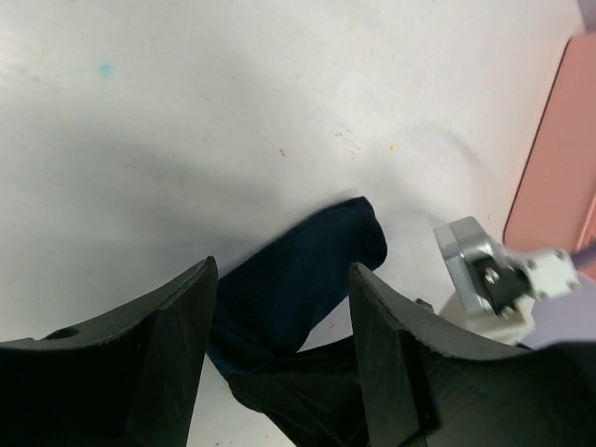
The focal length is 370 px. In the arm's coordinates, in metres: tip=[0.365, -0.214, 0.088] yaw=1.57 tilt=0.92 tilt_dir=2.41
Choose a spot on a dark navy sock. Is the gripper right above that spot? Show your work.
Dark navy sock: pixel (276, 297)
Going straight down, the gripper lands at: (198, 231)
Error right in the picture ≈ 0.045 m
Error up in the picture ≈ -0.049 m
Picture right, in the arm's axes = (cos(yaw), sin(yaw)) = (cos(1.57), sin(1.57)) = (0.001, 1.000)
Picture up, in the arm's axes = (-sin(yaw), cos(yaw)) = (-1.000, 0.001)
Move = error right * picture right + error up * picture up = 0.045 * (0.001, 1.000) + (-0.049) * (-1.000, 0.001) = (0.049, 0.045) m
New position = tip + move = (0.365, -0.214) + (0.049, 0.045) = (0.414, -0.169) m
Distance to move = sqrt(0.049^2 + 0.045^2) = 0.067 m
Lined up (within 0.02 m)? 0.067 >= 0.02, so no
